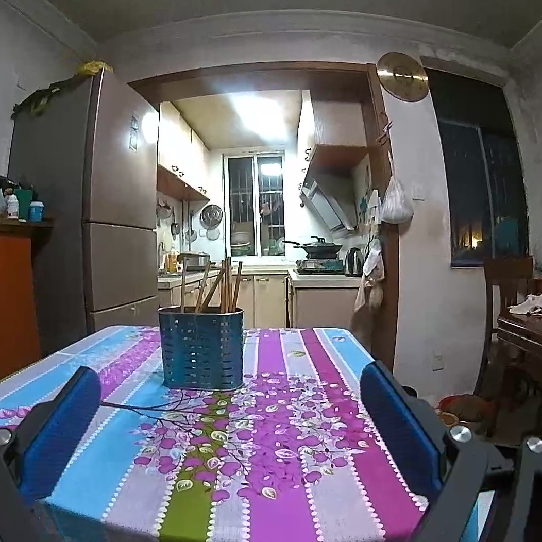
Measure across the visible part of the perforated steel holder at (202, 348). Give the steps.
Real size ≈ 14.2 cm
Opposite edges: (161, 348), (242, 348)
Size in the image = 242 − 161 = 81 px
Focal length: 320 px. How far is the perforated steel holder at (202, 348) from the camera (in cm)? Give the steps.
Depth = focal length × real size / size in the image = 320 × 14.2 / 81 = 56.1 cm
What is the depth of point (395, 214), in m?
1.47
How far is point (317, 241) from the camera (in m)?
2.87
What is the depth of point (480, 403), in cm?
129.3
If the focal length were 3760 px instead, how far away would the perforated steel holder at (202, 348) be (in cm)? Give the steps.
Depth = focal length × real size / size in the image = 3760 × 14.2 / 81 = 659.2 cm
